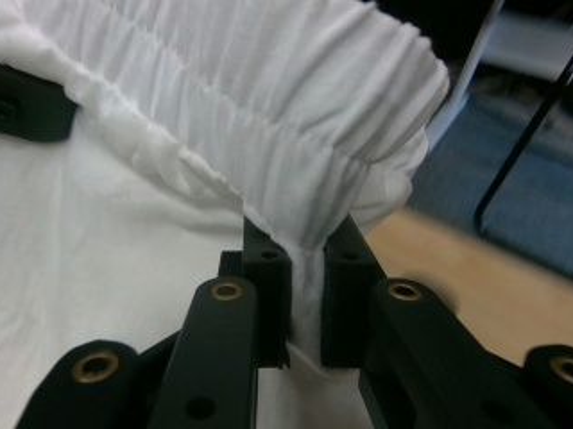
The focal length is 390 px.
Say how far point (310, 335) is from point (448, 52). [cm] ~203.1 cm
Depth to point (385, 347), please. [cm] ~6.6 cm
Can you tell me which is farther away, point (167, 159) or point (310, 335)? point (167, 159)
please estimate depth for point (439, 133)
[cm] ~156.0 cm
Based on this photo, what's the distance between point (333, 118) and point (167, 159) (cm)? ~5.7 cm
How far away does point (341, 97) sit from the point where this was shot (cm)? ~8.0 cm
